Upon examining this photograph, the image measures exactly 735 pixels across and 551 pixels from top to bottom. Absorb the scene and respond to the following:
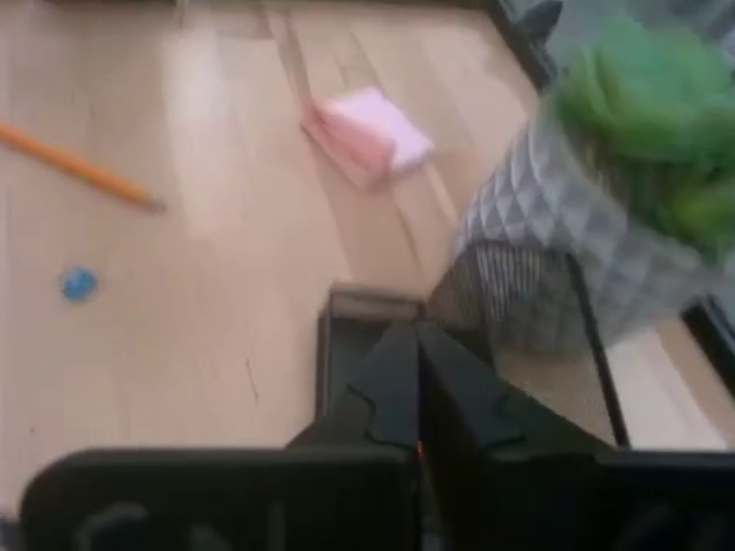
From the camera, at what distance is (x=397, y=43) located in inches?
17.72

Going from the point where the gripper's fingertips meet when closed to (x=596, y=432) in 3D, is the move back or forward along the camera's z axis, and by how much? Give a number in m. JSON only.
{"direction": "forward", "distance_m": 0.098}

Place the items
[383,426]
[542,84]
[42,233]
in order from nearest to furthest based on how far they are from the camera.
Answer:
[383,426] → [42,233] → [542,84]

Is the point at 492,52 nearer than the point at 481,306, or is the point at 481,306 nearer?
the point at 481,306

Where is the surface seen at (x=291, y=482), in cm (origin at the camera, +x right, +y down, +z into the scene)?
(-0.5, 1.4, 3.4)

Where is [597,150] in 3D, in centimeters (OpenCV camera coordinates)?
(10.7, -5.8, 23.3)

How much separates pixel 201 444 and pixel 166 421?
0.81 inches

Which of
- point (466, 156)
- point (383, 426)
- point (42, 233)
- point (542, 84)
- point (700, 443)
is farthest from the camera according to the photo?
point (542, 84)

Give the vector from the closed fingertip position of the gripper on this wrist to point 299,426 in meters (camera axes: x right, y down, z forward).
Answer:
(-0.044, 0.060, 0.149)

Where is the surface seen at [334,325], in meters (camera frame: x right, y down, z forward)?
(-0.019, 0.028, 0.285)

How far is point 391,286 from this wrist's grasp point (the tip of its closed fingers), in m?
0.209

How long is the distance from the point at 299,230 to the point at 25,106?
0.615ft

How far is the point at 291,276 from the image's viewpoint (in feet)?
0.985

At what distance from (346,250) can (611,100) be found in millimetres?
169

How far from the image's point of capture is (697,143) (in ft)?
0.699

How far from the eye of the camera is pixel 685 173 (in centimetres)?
21.7

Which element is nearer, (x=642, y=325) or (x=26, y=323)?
(x=26, y=323)

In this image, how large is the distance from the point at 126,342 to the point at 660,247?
25.8cm

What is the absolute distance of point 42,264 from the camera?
25.9 centimetres

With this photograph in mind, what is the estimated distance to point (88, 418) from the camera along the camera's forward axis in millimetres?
231

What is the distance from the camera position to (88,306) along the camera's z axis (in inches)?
10.07

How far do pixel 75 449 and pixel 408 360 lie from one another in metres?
0.207

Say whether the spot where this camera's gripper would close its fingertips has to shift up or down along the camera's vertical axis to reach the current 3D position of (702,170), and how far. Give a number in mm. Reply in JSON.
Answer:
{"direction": "up", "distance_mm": 64}

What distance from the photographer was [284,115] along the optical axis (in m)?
0.365

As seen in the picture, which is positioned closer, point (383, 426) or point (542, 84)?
point (383, 426)

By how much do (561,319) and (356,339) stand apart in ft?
0.369

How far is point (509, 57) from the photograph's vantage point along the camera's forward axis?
1.613ft
